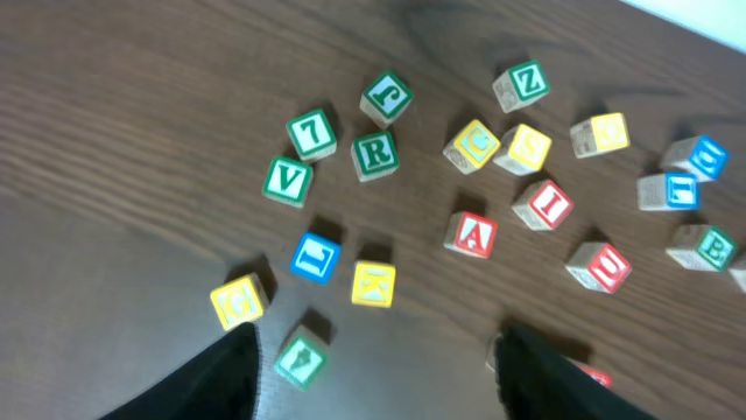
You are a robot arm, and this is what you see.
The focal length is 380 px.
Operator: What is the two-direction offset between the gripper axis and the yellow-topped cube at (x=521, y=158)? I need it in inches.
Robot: The gripper should go 4.6 inches to the right and 0.9 inches down.
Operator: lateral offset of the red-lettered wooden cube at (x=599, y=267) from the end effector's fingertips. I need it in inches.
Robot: I'd say 7.2 inches to the right.
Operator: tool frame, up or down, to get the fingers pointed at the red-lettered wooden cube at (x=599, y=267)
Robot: Shift down.
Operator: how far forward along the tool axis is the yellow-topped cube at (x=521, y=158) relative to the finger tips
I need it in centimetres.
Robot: The yellow-topped cube at (x=521, y=158): 22.2 centimetres.
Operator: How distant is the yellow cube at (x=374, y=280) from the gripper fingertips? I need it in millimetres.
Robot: The gap is 188 millimetres.
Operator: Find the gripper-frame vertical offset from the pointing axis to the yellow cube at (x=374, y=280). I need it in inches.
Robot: The up/down offset of the yellow cube at (x=374, y=280) from the tool axis, in the end effector's frame, is 3.9 inches down.
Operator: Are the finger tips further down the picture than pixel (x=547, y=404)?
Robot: No.
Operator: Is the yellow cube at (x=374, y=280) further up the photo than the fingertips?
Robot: Yes.
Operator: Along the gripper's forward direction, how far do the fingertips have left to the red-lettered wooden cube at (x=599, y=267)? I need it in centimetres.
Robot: That'd be 18.5 centimetres.
